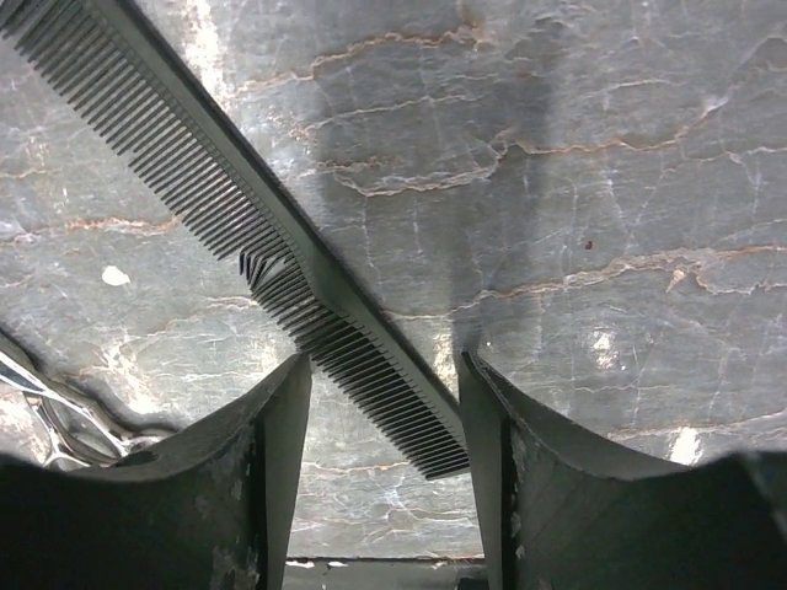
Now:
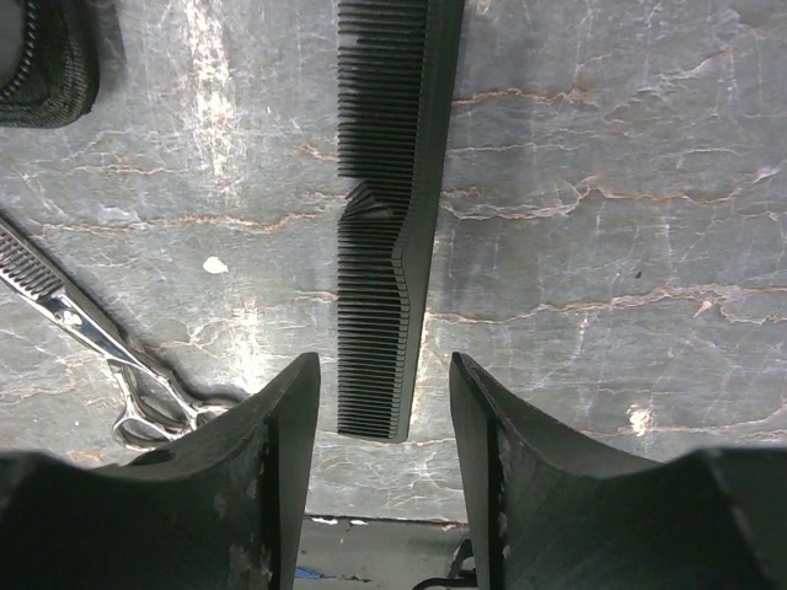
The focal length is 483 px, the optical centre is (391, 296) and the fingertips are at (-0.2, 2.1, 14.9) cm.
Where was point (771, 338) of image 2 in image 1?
[767, 310]
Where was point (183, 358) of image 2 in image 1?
[106, 385]
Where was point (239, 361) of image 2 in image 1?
[166, 385]
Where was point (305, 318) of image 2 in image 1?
[224, 329]
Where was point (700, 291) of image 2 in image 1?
[667, 259]
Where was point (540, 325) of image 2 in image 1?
[487, 316]
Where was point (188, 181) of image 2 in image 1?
[64, 181]
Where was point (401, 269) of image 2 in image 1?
[305, 262]
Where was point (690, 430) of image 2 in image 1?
[694, 431]
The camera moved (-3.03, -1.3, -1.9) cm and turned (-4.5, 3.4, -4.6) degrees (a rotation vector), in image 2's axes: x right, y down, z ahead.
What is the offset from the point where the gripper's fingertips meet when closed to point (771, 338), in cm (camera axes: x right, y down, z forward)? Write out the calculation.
Same point in image 1: (767, 310)
Lens distortion: small
Corrected for the turn = (767, 310) rotated by (4.5, -3.4, 4.6) degrees = (722, 300)
Disparity in x = 722 − 771 = -49 px
Pixels from centre = 722 − 391 = 331 px
Depth = (focal length × move right − pixels from centre × move ahead) / disparity = (483 × (-3.03) − 331 × (-1.9)) / (-49) = (-1463.49 − (-628.9)) / (-49) = -834.59 / (-49) = 17.0 cm
Right of the camera ≈ 13.6 cm
Down from the camera ≈ 1.5 cm
Offset = (right, down, depth) − fingertips = (13.6, 1.5, 17.0) − (-0.2, 2.1, 14.9) = (13.8, -0.6, 2.1) cm
Would the fingertips close on that exact spot? no
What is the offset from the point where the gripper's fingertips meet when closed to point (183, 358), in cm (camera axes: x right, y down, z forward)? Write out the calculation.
Same point in image 1: (106, 385)
Lens distortion: small
Corrected for the turn = (106, 385) rotated by (4.5, -3.4, 4.6) degrees = (64, 324)
Disparity in x = 64 − 183 = -119 px
Pixels from centre = 64 − 391 = -327 px
Depth = (focal length × move right − pixels from centre × move ahead) / disparity = (483 × (-3.03) − (-327) × (-1.9)) / (-119) = (-1463.49 − 621.3) / (-119) = -2084.79 / (-119) = 17.5 cm
Right of the camera = (x − centre x) × depth / focal length = (183 − 391) × 17.5 / 483 = -7.5 cm
Down from the camera = (y − centre y) × depth / focal length = (358 − 296) × 17.5 / 483 = 2.2 cm
Offset = (right, down, depth) − fingertips = (-7.5, 2.2, 17.5) − (-0.2, 2.1, 14.9) = (-7.3, 0.1, 2.6) cm
Would the fingertips close on that exact spot? no
